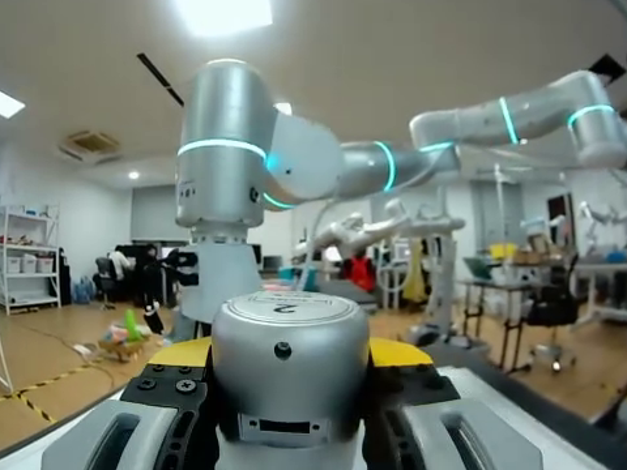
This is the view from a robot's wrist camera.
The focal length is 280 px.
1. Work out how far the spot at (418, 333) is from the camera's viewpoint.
Close to 207cm.
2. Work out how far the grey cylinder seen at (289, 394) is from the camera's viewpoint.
Close to 7cm.
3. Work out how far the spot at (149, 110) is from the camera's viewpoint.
Close to 251cm.
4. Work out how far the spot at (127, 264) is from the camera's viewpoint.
Close to 419cm.
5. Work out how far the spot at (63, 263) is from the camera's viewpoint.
Close to 325cm.
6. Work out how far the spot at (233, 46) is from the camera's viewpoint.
Close to 180cm.
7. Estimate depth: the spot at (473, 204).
Around 479cm.
